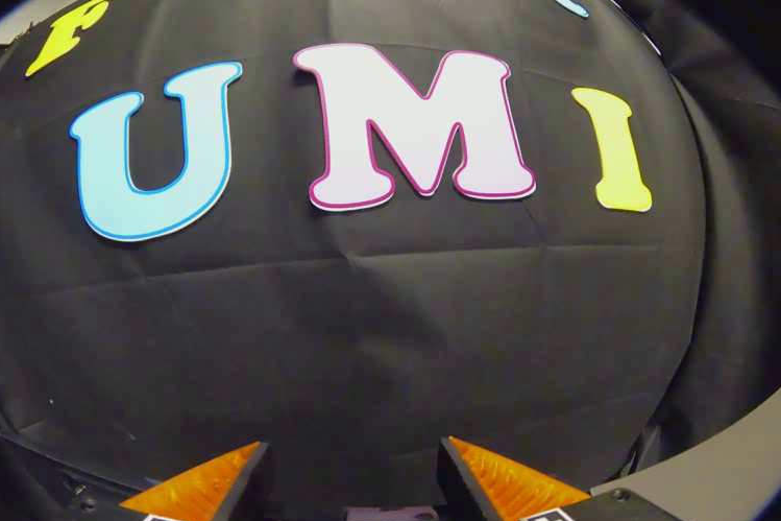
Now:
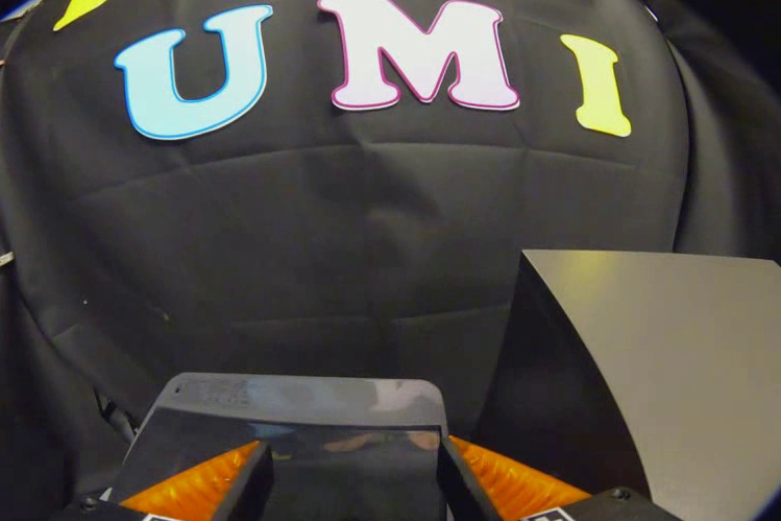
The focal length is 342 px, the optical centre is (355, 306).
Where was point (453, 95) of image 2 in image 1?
[459, 183]
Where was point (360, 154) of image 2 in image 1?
[346, 270]
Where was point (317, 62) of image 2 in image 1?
[293, 140]
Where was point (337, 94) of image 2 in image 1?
[316, 189]
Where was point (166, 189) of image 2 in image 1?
[121, 300]
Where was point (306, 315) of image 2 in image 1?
[286, 452]
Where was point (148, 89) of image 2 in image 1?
[101, 171]
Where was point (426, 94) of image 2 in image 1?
[427, 184]
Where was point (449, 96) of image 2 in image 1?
[455, 185]
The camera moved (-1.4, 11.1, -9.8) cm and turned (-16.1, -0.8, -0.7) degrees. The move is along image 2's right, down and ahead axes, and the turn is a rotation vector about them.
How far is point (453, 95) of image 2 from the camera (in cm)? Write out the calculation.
In image 1: (459, 183)
Lens distortion: too large to triangulate
Depth ≈ 47.6 cm
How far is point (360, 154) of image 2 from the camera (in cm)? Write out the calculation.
In image 1: (346, 270)
Lens distortion: too large to triangulate
Depth ≈ 53.9 cm
